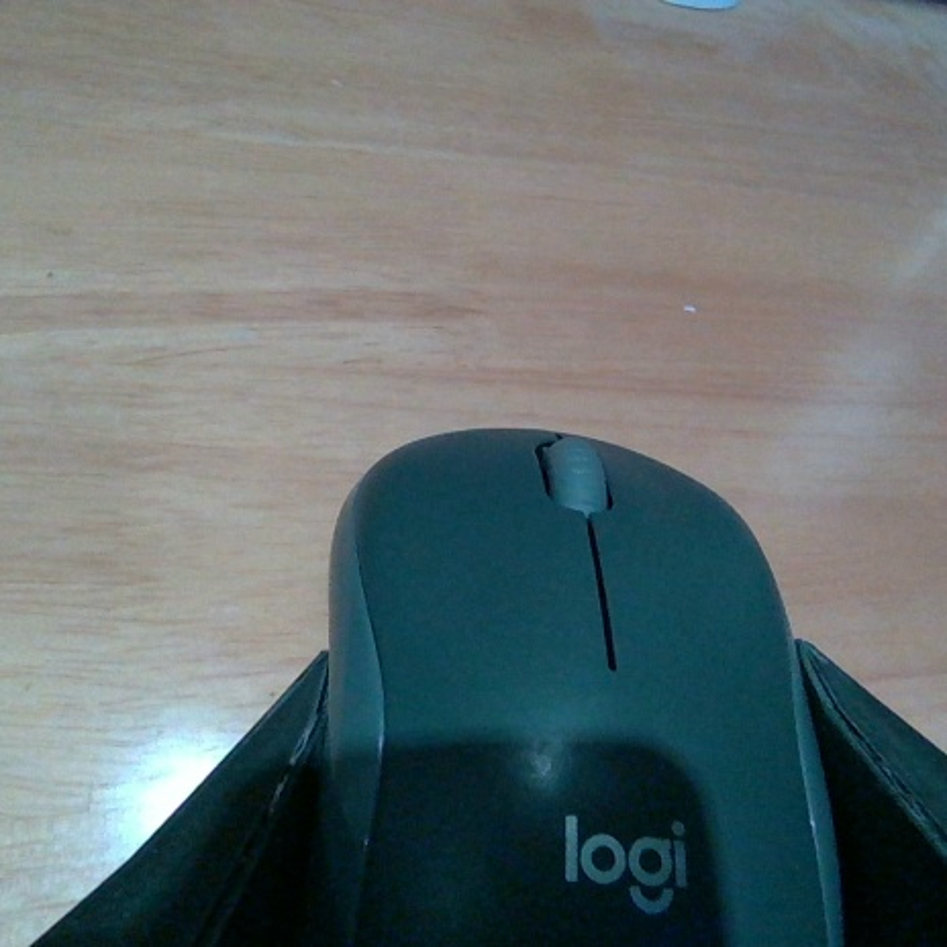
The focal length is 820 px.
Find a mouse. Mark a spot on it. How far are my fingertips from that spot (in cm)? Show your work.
Where the fingertips would meet: pixel (553, 682), depth ≈ 10.0 cm
Mouse: pixel (574, 786), depth ≈ 7.4 cm
Forward = object depth - fingertip depth = 7.4 - 10.0 = -2.6 cm
Right of the fingertips ≈ 0.0 cm
Down from the fingertips ≈ 0.4 cm
Distance = √(forward² + right² + down²) = √((-2.6)² + 0.0² + 0.4²) = 2.6 cm
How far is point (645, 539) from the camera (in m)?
0.098
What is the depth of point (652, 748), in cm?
7.7
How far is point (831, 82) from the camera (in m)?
0.322
